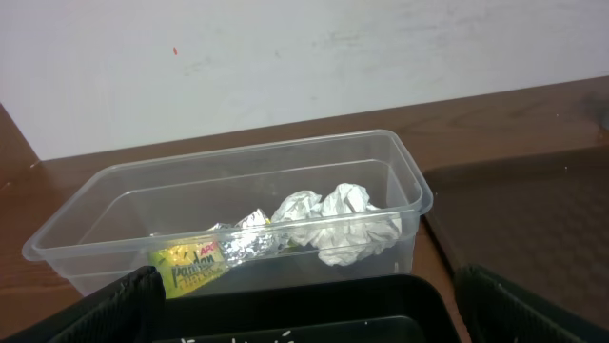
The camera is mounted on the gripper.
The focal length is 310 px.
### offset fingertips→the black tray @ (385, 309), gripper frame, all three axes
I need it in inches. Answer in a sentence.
Getting the fingertips onto the black tray @ (385, 309) requires moving 2.5 in right, 5.4 in down and 4.1 in forward.

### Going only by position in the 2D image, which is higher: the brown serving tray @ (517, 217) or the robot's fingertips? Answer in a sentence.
In the 2D image, the brown serving tray @ (517, 217) appears higher than the robot's fingertips.

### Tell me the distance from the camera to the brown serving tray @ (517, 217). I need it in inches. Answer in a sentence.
The distance between the camera and the brown serving tray @ (517, 217) comes out to 12.7 in.

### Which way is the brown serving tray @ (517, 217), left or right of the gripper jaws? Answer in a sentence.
In the photo, the brown serving tray @ (517, 217) is found to the right of the gripper.

